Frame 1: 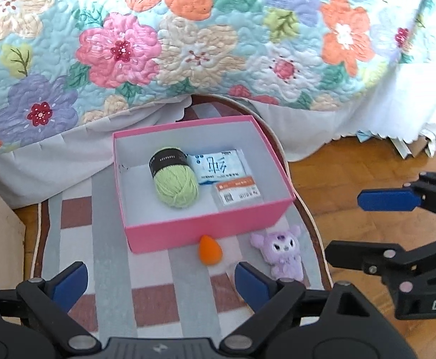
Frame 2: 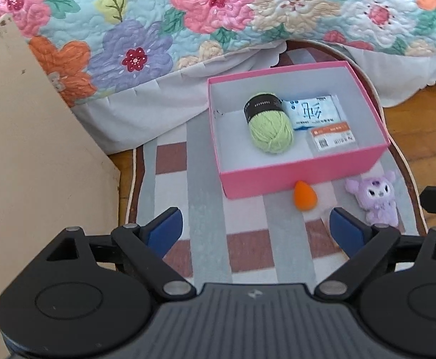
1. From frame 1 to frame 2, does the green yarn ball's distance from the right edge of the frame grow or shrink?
Shrink
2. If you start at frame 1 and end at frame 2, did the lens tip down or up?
Down
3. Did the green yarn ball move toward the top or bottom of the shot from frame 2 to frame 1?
Bottom
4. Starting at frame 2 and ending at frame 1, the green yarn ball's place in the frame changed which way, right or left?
Left
